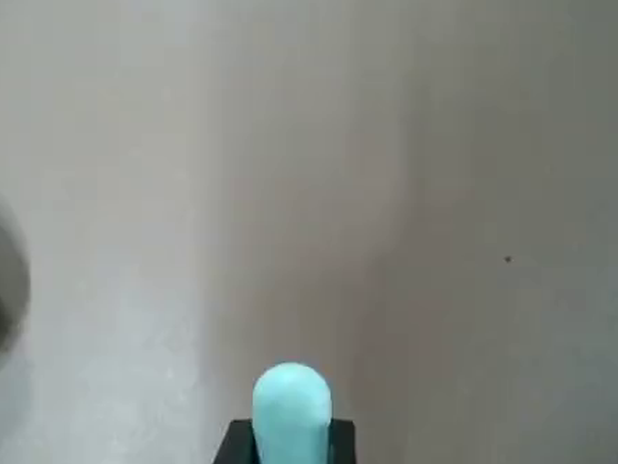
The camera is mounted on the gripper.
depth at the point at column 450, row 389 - 0.316 m.
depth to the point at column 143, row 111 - 0.313 m.
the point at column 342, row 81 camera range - 0.318 m.
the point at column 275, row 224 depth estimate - 0.314 m.
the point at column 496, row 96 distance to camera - 0.321 m.
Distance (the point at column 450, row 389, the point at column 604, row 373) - 0.097 m.
